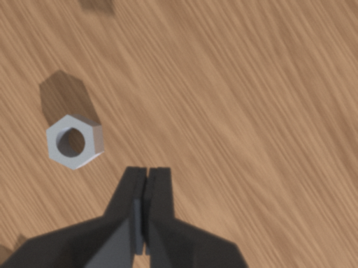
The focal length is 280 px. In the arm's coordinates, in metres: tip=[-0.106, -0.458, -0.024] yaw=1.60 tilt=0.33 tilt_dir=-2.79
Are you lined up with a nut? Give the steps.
Nut: at (63, 146)
Spot straight below the gripper: (168, 165)
Gap right in the image ≈ -0.058 m
Gap up in the image ≈ 0.010 m
Image right, in the arm's axes = (cos(yaw), sin(yaw)) = (cos(1.60), sin(1.60)) = (-0.029, 1.000)
Image up, in the arm's axes = (-sin(yaw), cos(yaw)) = (-1.000, -0.029)
Move = gap right × image right + gap up × image up = -0.058 × (-0.029, 1.000) + 0.010 × (-1.000, -0.029) = (-0.008, -0.058) m
New position = tip + move = (-0.106, -0.458) + (-0.008, -0.058) = (-0.114, -0.516) m
Distance to move = √((-0.008)² + (-0.058)²) = 0.059 m
Lined up (within 0.02 m)? 0.059 ≥ 0.02, so no
